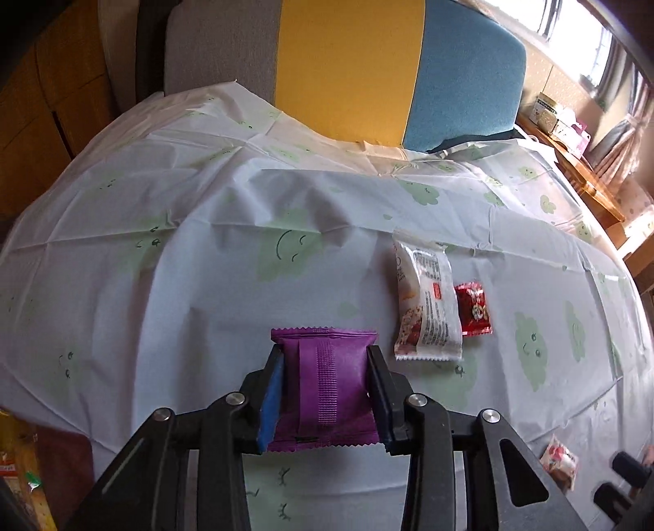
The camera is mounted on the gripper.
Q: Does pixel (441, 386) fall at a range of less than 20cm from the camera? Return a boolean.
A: True
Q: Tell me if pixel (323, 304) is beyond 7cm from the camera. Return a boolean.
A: True
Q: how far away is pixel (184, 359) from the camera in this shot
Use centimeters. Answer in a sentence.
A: In camera coordinates, pixel (184, 359) has a depth of 12.8cm.
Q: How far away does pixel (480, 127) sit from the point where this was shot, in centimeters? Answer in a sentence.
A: In this image, the depth of pixel (480, 127) is roughly 54.9cm.
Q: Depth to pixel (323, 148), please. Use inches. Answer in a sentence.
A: Pixel (323, 148) lies at roughly 20.2in from the camera.
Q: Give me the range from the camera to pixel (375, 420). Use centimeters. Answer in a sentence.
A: Measured from the camera, pixel (375, 420) is 8.6cm away.
